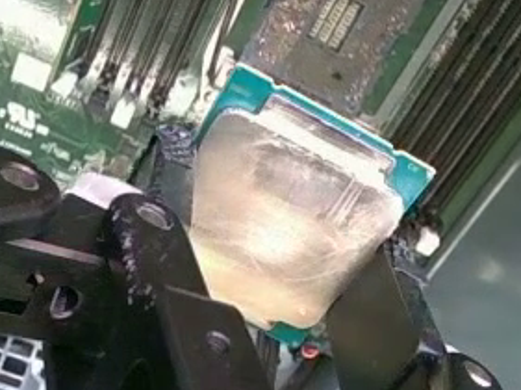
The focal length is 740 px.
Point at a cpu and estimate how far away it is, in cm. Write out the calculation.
Pixel: (286, 207)
Endpoints: (194, 158), (365, 258)
Size in pixels = sqrt((365 - 194)^2 + (258 - 158)^2) = 198 px
Actual size: about 4.1 cm
Depth = focal length * actual size / size in pixels = 740 * 4.1 / 198 = 15.3 cm
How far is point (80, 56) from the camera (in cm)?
26.6
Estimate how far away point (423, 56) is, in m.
0.275
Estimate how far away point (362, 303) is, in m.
0.146
